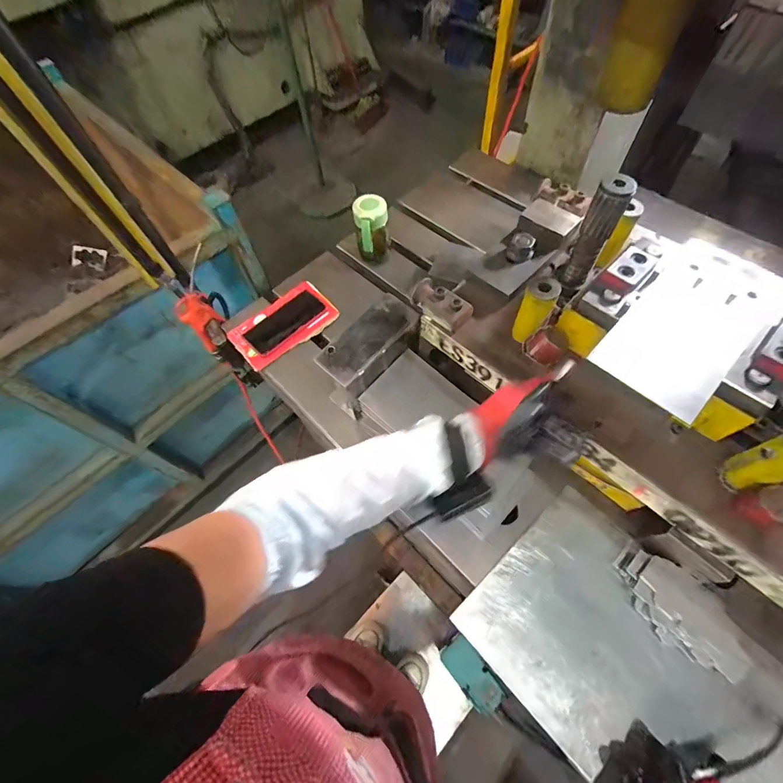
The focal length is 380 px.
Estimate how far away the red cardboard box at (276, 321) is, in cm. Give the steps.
Edges: (240, 355), (326, 297)
Real span ≈ 20.2 cm
Span in pixels = √((326 - 240)² + (355 - 297)²) = 104 px
Depth = focal length · real span / span in pixels = 380 · 20.2 / 104 = 73.8 cm
